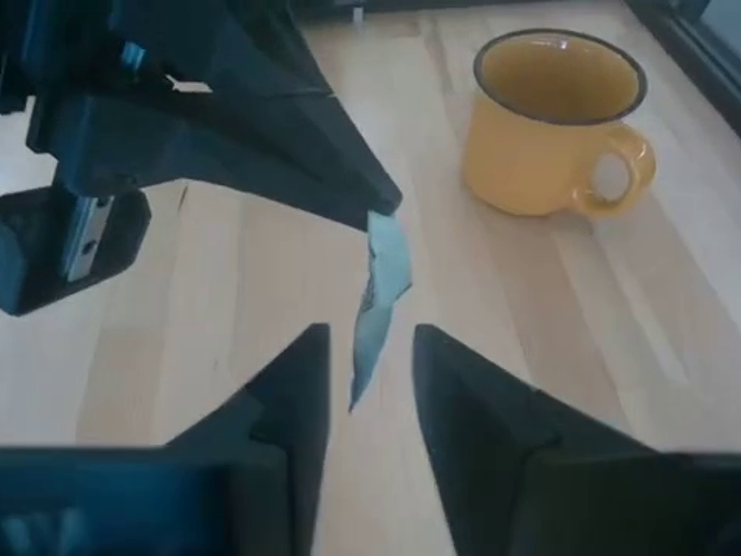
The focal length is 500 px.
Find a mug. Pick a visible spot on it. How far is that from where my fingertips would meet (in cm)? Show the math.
Where the fingertips would meet: at (369, 363), depth ≈ 10.9 cm
Mug: at (561, 82), depth ≈ 36.2 cm
Ahead = object depth − fingertip depth = 36.2 − 10.9 = 25.3 cm
Right of the fingertips ≈ 16.4 cm
Down from the fingertips ≈ -16.0 cm
Straight-line distance = √(ahead² + right² + down²) = √(25.3² + 16.4² + (-16.0)²) = 34.1 cm
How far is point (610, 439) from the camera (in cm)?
6.2
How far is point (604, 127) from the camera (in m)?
0.312
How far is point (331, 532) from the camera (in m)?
0.261
